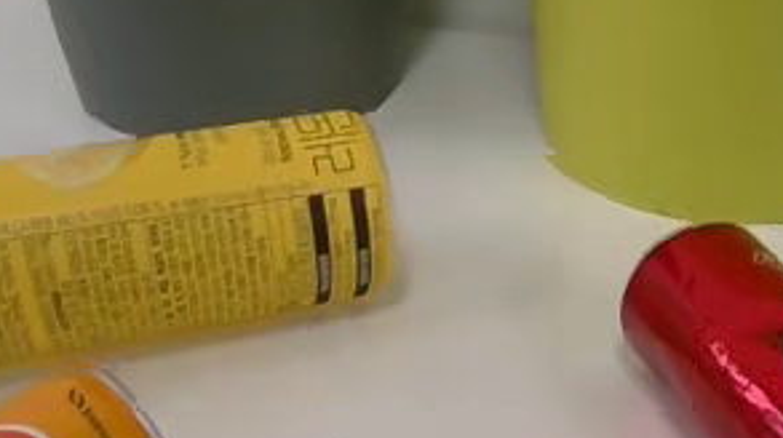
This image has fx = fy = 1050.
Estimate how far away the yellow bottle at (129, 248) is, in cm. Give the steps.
Actual size ≈ 6.6 cm
Opposite edges: (115, 144), (143, 348)
Size in the image = √((143 − 115)² + (348 − 144)²) = 206 px
Distance = focal length × actual size ÷ size in the image = 1050 × 6.6 ÷ 206 = 33.6 cm
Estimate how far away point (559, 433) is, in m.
0.323
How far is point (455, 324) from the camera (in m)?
0.367
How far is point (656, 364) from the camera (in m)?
0.321
